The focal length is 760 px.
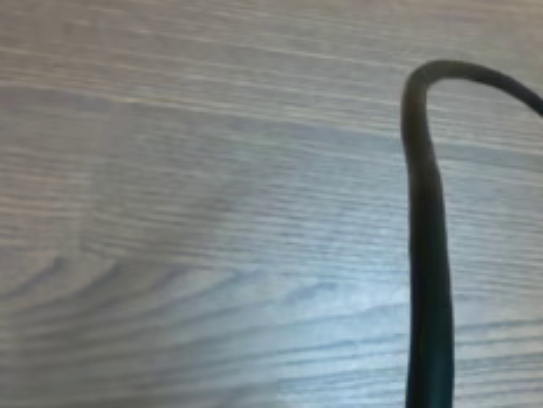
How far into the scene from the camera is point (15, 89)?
0.451 meters

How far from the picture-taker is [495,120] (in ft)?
1.546

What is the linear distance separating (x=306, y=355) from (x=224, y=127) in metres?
0.139

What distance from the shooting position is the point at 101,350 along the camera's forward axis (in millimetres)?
427

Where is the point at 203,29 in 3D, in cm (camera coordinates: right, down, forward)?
(-3.6, -10.0, 46.7)

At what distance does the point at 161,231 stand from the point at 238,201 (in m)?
0.045

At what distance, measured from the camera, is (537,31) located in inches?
19.12

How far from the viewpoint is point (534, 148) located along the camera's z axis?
1.541ft

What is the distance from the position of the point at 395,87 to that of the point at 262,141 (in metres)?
0.089

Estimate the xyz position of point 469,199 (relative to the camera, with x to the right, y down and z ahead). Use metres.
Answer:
(0.123, -0.003, 0.459)

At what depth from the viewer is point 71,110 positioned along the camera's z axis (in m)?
0.451

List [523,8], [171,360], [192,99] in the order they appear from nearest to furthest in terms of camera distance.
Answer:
1. [171,360]
2. [192,99]
3. [523,8]

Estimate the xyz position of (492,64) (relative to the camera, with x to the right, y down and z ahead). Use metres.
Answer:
(0.142, -0.090, 0.479)

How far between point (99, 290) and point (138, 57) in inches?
5.24

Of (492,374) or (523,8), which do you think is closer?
(492,374)

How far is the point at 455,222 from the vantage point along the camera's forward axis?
455mm

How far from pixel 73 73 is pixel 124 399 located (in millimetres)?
181

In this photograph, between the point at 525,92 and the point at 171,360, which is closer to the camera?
the point at 171,360

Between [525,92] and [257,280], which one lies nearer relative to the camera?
[257,280]

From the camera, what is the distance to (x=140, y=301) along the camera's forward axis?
43.4cm

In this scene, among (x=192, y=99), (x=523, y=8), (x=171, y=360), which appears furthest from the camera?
(x=523, y=8)

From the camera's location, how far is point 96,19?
46.3 cm

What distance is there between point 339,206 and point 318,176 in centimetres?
2.2
